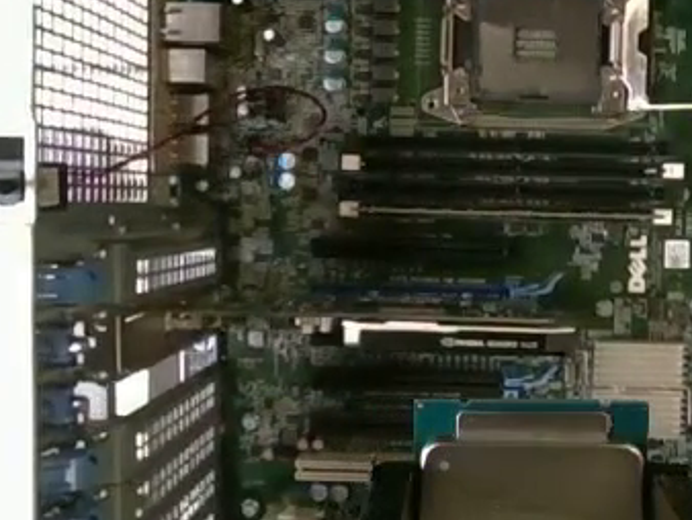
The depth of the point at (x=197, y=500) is 365 millimeters.
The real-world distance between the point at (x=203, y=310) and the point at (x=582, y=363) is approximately 169 millimeters.
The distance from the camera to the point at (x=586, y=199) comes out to 359 millimeters.
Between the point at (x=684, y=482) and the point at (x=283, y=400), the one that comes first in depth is the point at (x=684, y=482).
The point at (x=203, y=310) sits 334 millimeters from the camera.
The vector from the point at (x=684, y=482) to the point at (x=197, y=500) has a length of 260 millimeters.
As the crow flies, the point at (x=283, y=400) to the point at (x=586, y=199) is 170 millimeters.
